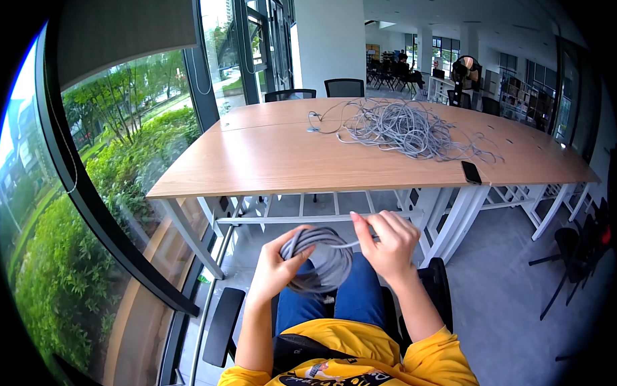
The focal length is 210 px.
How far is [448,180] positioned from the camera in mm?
625

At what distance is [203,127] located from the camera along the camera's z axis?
1359mm

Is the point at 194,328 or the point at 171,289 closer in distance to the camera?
the point at 171,289

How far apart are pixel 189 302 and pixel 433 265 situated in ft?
4.149

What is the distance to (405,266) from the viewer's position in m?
0.248

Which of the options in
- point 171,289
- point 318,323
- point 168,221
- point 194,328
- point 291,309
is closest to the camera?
point 318,323

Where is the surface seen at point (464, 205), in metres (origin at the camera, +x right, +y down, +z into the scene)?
(0.706, 0.056, 0.743)

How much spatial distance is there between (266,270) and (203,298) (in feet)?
3.686

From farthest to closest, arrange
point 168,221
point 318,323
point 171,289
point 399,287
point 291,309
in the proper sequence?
point 168,221 → point 171,289 → point 291,309 → point 318,323 → point 399,287

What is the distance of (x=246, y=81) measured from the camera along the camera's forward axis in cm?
223.4

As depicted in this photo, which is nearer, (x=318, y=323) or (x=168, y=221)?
(x=318, y=323)

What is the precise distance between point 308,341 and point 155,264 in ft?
3.927

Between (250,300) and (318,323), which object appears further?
(318,323)

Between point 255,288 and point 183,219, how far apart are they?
0.828 metres

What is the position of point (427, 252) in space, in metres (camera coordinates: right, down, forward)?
(0.703, 0.350, 1.038)

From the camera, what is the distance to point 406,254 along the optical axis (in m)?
0.240

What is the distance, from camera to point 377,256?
0.817ft

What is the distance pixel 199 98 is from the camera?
1225 mm

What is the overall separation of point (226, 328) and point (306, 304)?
246 millimetres

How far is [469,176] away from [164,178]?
1243 millimetres

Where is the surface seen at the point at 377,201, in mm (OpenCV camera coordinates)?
(695, 87, 2001)

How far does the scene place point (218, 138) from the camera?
3.541 ft

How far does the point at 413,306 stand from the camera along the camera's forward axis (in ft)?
0.840
